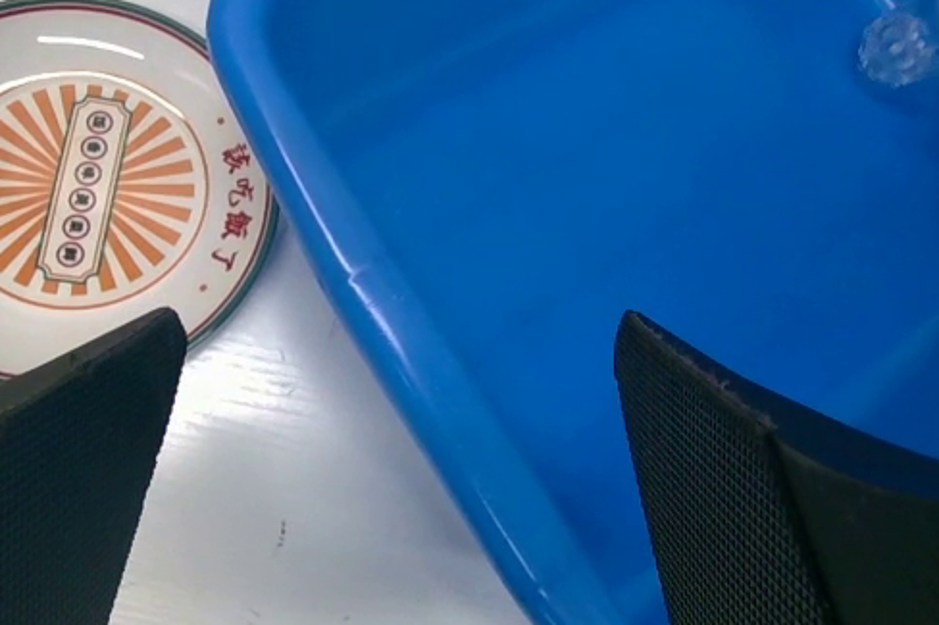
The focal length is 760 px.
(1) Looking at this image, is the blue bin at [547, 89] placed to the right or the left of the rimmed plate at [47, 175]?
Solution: right
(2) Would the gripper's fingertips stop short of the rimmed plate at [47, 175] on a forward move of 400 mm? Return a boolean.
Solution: false
